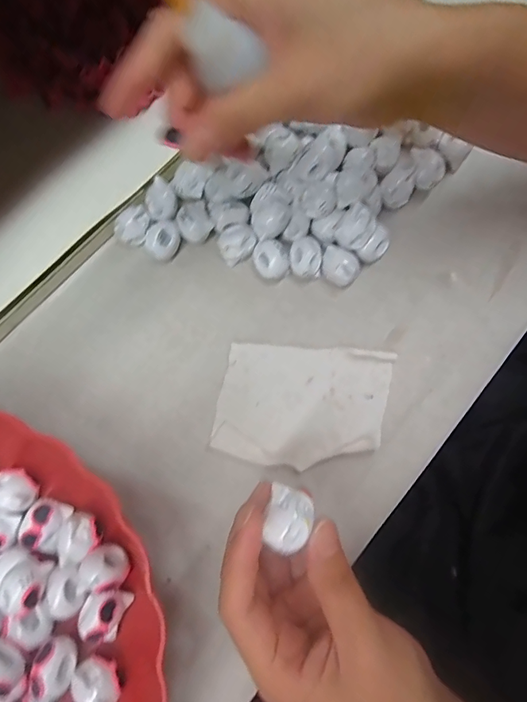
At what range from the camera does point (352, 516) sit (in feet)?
0.795

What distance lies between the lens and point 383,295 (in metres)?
0.276

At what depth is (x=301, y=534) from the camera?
174mm

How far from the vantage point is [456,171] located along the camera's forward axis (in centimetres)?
29.4

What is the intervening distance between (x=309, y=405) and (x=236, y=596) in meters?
0.121

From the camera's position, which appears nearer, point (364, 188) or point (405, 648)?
point (405, 648)

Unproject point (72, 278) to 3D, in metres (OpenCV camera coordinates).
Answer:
(-0.127, -0.048, 0.278)

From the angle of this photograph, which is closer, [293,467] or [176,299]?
[293,467]

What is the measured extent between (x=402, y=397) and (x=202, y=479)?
0.132 m

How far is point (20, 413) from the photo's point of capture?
0.260 m

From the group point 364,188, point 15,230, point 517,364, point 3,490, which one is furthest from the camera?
point 517,364

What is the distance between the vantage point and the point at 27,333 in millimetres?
271

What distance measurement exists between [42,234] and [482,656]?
405 millimetres

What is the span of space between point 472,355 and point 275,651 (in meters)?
0.197

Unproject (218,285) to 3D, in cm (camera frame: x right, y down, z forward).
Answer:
(-3.0, -4.3, 27.9)

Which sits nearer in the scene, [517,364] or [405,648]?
[405,648]

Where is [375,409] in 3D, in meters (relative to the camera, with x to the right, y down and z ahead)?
(0.068, 0.036, 0.257)

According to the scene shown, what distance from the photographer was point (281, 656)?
16.8 cm

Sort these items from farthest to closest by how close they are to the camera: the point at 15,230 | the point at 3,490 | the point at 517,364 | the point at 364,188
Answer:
the point at 517,364, the point at 15,230, the point at 364,188, the point at 3,490

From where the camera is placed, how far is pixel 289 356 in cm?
26.8

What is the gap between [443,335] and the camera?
0.882ft

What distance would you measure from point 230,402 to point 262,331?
0.164 feet

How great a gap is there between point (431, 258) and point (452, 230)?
2.6 cm
